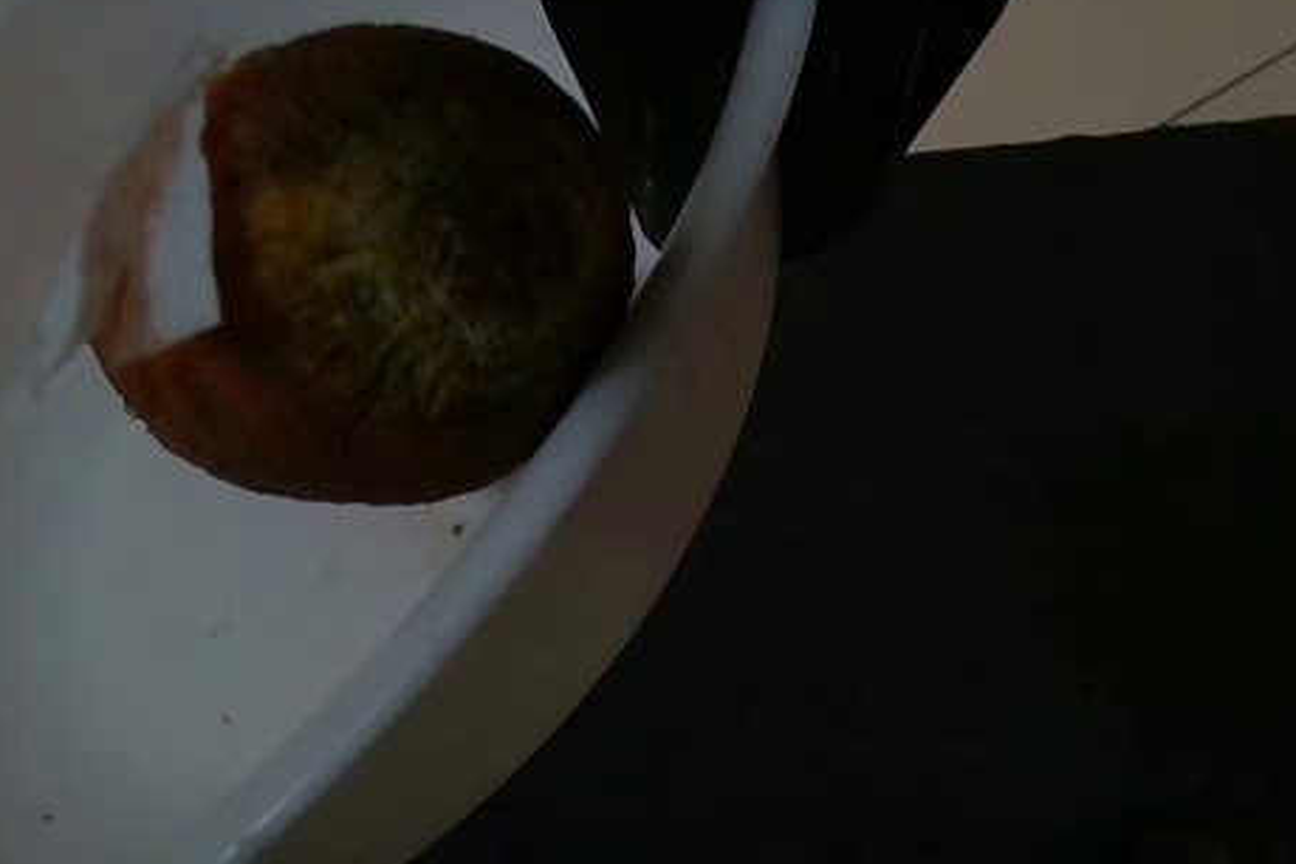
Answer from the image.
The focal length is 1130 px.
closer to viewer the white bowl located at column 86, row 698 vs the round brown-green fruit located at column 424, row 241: round brown-green fruit
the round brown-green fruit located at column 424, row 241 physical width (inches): 1.0
